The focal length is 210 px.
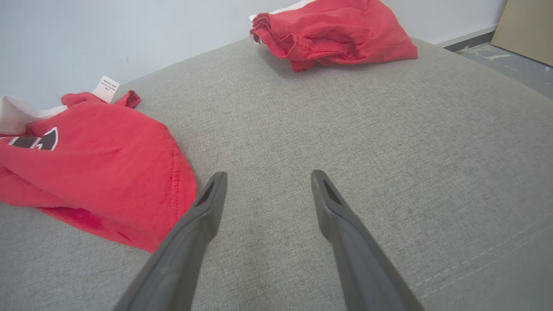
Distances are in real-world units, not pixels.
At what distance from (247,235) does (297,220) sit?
0.034 meters

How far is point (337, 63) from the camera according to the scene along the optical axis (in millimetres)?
232

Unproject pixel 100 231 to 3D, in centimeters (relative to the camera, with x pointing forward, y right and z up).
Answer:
(15.4, -13.3, -4.6)

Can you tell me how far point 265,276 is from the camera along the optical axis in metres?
0.124

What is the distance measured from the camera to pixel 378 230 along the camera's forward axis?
0.419 feet

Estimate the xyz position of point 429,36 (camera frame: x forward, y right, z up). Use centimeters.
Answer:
(68.6, 51.9, 45.7)

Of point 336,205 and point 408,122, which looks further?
point 408,122

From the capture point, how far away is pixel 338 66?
229mm

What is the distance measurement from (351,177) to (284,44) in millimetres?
159

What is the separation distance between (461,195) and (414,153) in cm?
4.0

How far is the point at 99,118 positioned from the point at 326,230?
8.98 inches

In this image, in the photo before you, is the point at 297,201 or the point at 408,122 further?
the point at 408,122

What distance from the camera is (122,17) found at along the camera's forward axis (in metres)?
0.476

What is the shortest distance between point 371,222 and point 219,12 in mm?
617

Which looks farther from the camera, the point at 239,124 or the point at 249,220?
the point at 239,124

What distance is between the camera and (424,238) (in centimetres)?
12.1

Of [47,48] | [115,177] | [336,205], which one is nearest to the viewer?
[336,205]

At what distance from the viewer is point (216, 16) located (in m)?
0.524

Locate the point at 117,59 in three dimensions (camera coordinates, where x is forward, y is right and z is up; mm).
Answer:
(529, -412, 291)

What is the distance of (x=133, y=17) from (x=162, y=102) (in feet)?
1.355

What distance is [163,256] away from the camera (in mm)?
64

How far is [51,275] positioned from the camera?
0.147 metres

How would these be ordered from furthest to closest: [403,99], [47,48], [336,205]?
1. [47,48]
2. [403,99]
3. [336,205]
